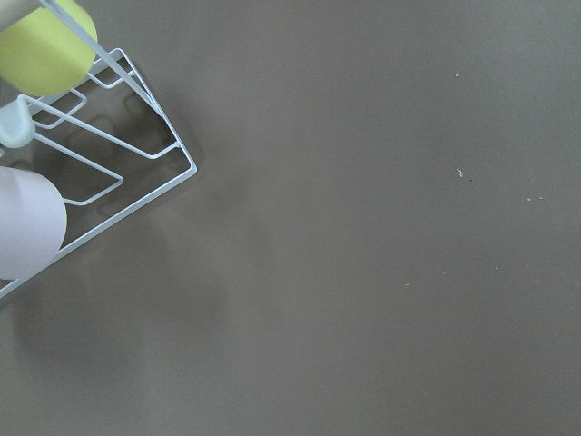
Quick one: depth of the spot at pixel (x=290, y=281)?

about 360 mm

Along the viewing direction, how far away is the spot at pixel (x=255, y=207)?

about 369 mm

I want to know how far the spot at pixel (x=116, y=40) is from the camera.

about 393 mm

Is it more than 300 mm from the camera to the spot at pixel (x=552, y=183)?

yes

